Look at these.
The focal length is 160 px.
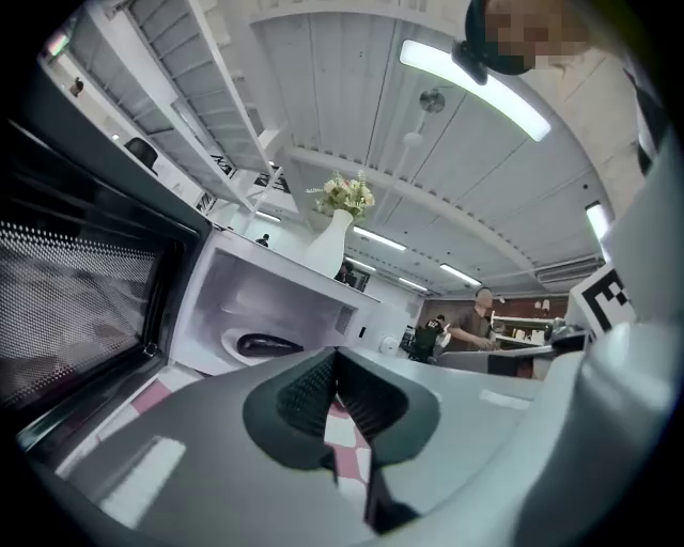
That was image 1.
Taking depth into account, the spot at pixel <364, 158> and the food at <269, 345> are 2.58 m apart.
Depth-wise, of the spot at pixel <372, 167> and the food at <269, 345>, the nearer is the food at <269, 345>.
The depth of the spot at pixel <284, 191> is 4.07 m.
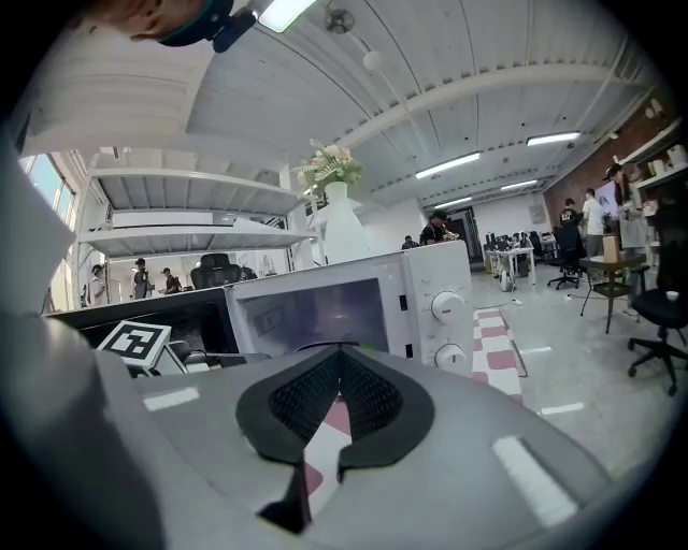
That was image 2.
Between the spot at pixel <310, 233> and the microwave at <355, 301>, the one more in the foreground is the microwave at <355, 301>.
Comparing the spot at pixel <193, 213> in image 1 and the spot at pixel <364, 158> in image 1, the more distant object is the spot at pixel <364, 158> in image 1.
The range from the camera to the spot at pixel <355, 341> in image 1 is 0.31 m.
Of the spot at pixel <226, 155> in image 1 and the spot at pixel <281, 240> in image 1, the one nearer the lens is the spot at pixel <226, 155> in image 1.
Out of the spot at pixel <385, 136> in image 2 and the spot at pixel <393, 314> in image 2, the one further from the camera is the spot at pixel <385, 136> in image 2.
